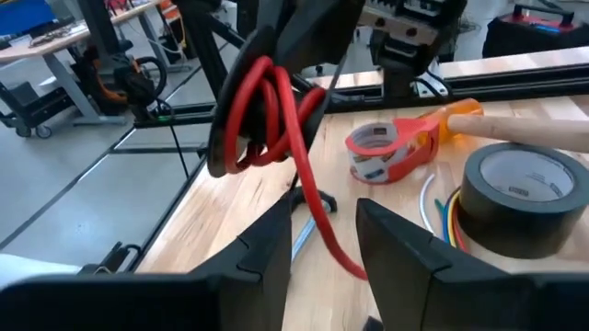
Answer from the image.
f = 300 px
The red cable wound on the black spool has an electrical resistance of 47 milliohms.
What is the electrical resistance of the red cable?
47 milliohms

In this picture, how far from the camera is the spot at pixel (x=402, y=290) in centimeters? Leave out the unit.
7.0

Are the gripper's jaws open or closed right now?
Partly open

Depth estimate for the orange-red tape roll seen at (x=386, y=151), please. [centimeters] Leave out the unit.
40.1

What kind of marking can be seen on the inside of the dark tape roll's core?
Small printed text

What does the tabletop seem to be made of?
Wood

